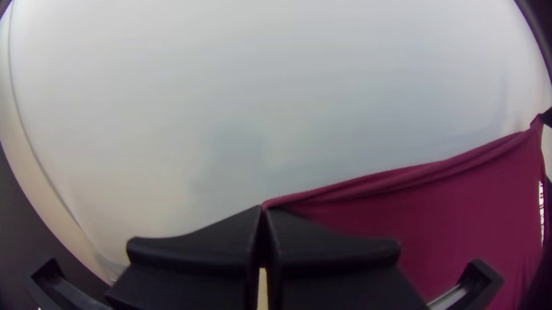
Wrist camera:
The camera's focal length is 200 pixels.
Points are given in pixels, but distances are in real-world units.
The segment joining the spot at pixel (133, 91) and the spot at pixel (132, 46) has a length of 62 millimetres.
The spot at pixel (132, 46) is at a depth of 182 millimetres.
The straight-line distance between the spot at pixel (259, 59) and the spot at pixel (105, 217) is 476 millimetres.
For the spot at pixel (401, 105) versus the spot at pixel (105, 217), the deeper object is the spot at pixel (105, 217).
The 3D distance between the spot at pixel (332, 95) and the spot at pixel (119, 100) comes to 285 millimetres.
